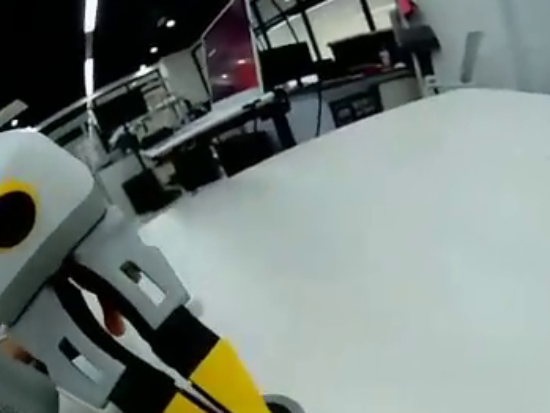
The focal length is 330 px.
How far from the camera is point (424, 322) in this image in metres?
0.165

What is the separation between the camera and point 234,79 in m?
0.720

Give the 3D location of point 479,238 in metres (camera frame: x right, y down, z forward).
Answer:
(0.150, 0.017, 0.212)

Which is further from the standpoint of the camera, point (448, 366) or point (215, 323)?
point (215, 323)

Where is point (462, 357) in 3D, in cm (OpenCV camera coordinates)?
(9.4, 7.1, 13.5)

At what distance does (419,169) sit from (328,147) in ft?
0.744

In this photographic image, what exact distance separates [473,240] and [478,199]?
6.8cm

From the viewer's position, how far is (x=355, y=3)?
2792mm

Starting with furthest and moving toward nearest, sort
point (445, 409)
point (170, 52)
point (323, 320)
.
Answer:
point (170, 52) → point (323, 320) → point (445, 409)

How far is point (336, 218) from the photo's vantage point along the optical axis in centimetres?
31.1

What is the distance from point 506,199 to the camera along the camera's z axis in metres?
0.248

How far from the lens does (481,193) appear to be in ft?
0.880

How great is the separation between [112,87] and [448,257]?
15.890 feet

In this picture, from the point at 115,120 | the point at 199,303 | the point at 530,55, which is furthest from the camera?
the point at 115,120

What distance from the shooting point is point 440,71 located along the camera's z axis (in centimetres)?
184.2

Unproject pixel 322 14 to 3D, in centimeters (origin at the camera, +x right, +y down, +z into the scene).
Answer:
(46.3, -211.8, 319.0)

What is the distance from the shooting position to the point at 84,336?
11.3 centimetres

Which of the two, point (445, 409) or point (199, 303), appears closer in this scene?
point (445, 409)

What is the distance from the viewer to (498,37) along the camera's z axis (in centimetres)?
132.2

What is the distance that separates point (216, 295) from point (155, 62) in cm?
480.9

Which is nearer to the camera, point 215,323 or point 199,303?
point 215,323

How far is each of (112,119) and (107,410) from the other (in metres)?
2.886

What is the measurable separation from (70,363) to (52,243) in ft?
0.162
